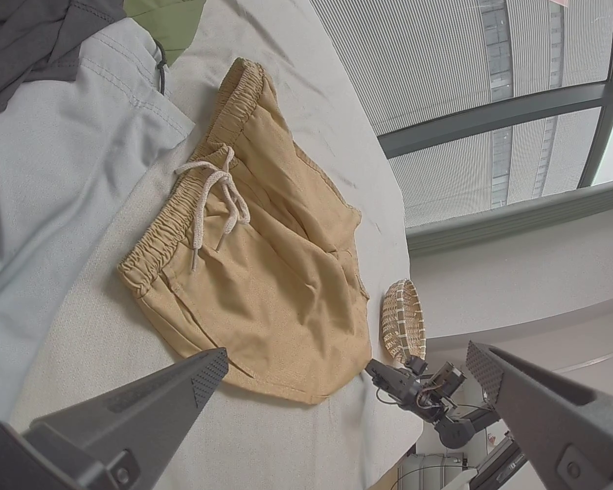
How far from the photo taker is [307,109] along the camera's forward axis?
506 millimetres

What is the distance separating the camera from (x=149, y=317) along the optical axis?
0.599 feet

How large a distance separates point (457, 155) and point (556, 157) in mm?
806

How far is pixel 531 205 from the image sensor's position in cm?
144.5

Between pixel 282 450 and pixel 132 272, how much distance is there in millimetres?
276

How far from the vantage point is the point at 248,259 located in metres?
0.290

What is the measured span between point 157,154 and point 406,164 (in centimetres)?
155.1

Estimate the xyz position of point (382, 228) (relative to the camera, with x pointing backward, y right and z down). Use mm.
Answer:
(-899, 278, -61)

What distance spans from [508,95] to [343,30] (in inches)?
39.51

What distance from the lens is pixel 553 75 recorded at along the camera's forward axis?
2.677ft

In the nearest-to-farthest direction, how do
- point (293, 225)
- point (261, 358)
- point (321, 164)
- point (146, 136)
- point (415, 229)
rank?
point (146, 136) < point (261, 358) < point (293, 225) < point (321, 164) < point (415, 229)

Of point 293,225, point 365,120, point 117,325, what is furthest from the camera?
point 365,120

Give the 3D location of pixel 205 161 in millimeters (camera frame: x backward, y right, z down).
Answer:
(-243, -104, -83)

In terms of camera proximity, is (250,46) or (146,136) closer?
(146,136)

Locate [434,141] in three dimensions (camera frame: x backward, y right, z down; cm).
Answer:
(-125.9, 72.8, -59.5)

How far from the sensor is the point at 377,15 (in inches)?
33.08

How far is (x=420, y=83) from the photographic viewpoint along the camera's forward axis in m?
1.094

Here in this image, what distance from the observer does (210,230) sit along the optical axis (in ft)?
0.794

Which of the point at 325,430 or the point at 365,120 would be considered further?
the point at 365,120

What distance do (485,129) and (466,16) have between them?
0.623 metres

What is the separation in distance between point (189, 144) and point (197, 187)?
5.1 centimetres

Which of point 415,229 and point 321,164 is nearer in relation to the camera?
point 321,164

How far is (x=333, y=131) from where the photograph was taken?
0.624m
